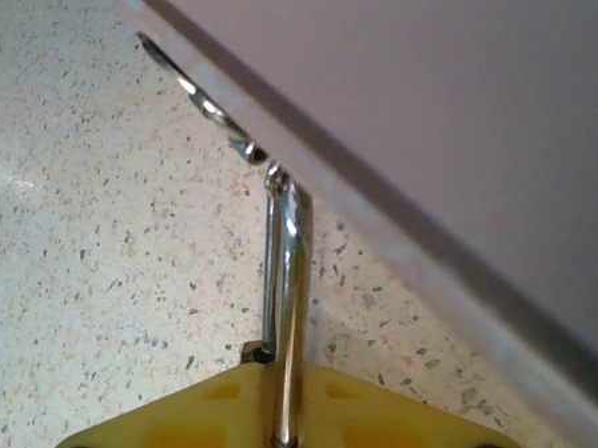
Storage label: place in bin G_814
1. Could you work out how far sideways the hand must move to line up with the point at (286, 420) (cm)?
The side-to-side move that centers the gripper on the point at (286, 420) is 0.1 cm right.
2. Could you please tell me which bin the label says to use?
The label says to use bin G_814.
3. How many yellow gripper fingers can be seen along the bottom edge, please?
Two yellow fingers.
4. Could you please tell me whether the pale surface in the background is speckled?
Yes, it is speckled.
5. vertical distance from gripper axis to the point at (286, 420) (gripper frame) (cm)?
In the wrist camera image, the vertical offset of the point at (286, 420) from the gripper's pointing line is 1.1 cm down.
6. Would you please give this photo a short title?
Shiny metal piece beside a flat panel
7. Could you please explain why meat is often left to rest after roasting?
Resting lets the juices settle back through the meat, so fewer run out when it is carved.
